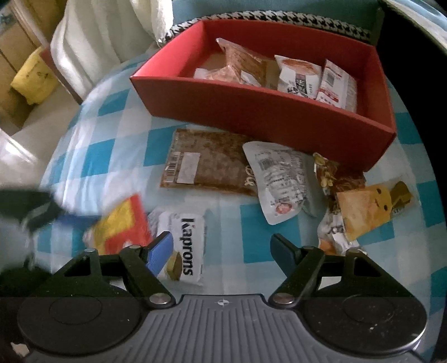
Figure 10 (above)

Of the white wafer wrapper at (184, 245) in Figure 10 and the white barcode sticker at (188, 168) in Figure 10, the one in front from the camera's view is the white wafer wrapper.
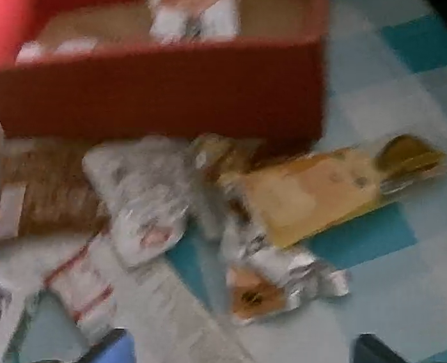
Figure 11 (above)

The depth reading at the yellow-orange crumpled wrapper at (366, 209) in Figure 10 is 6 in.
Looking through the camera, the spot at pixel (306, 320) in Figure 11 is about 9 in away.
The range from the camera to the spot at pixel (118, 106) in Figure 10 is 11 in.
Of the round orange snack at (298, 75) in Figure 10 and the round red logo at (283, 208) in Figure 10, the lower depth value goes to the round red logo.
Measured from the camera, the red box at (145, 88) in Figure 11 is 10 in away.
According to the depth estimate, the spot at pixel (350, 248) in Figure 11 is 9 in from the camera.
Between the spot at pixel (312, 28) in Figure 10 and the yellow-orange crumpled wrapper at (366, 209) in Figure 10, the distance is 10 in.
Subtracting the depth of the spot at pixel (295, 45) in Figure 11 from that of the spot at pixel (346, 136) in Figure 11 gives 2 in.
